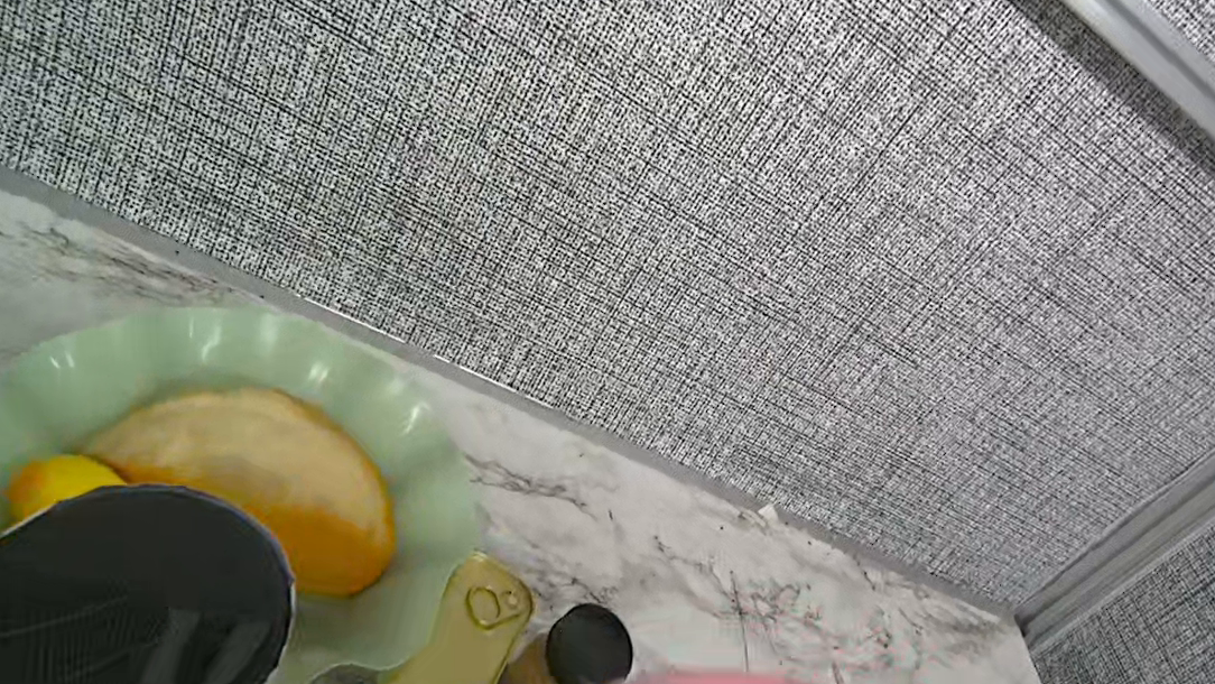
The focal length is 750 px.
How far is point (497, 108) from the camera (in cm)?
52.5
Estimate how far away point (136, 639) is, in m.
0.160
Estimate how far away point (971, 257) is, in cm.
61.2
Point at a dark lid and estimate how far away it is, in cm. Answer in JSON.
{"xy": [590, 639], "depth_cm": 37.2}
